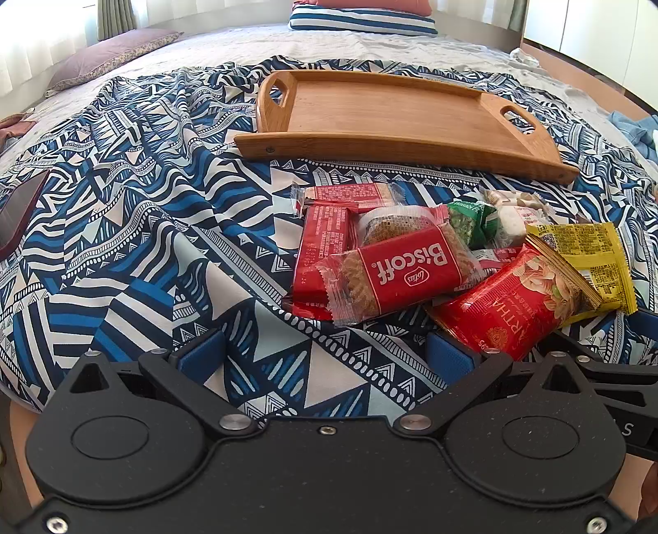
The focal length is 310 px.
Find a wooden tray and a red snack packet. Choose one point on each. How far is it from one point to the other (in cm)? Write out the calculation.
Wooden tray: at (330, 113), depth: about 32.5 cm
Red snack packet: at (371, 280), depth: about 14.6 cm
Offset in the image plane: about 17.8 cm
Depth offset = 32.5 - 14.6 = 17.9 cm
Distance = sqrt(offset in the image plane^2 + depth offset^2) = sqrt(17.8^2 + 17.9^2) = 25.2 cm
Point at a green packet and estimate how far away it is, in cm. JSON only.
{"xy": [473, 221], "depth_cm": 17.4}
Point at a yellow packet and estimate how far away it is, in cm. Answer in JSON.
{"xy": [586, 240], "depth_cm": 15.8}
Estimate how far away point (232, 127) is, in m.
0.302
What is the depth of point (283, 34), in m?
0.893
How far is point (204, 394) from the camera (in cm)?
6.8
